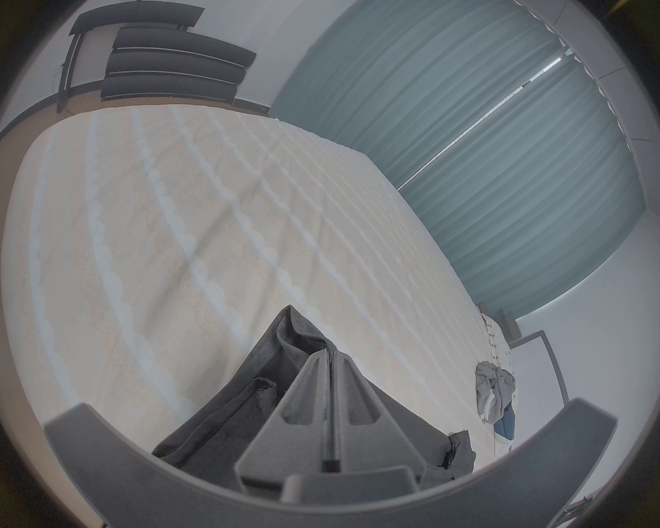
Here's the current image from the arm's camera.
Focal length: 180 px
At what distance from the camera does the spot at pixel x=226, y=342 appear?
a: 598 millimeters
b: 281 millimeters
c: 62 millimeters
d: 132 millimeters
d: 132 millimeters
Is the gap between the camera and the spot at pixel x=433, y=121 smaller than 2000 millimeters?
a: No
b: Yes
b: Yes
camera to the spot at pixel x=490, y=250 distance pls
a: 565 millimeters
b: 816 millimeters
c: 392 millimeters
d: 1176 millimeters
d: 1176 millimeters
